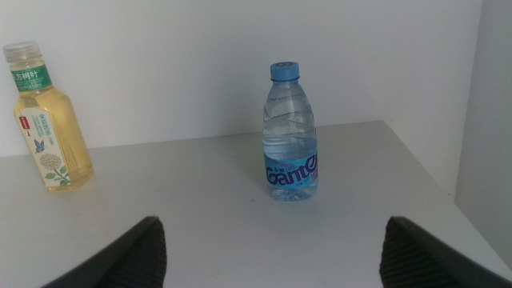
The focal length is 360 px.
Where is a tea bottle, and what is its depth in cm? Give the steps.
Position in the image: (46, 118)
Edge pixels: (18, 43), (72, 188)
Apparent size = √((72 − 18)² + (188 − 43)²) = 155 px
Actual size ≈ 20.4 cm
Distance from the camera = focal length × actual size / apparent size = 360 × 20.4 / 155 = 47.4 cm
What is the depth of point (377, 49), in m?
0.583
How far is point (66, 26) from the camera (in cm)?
56.2
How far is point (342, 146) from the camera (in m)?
0.568
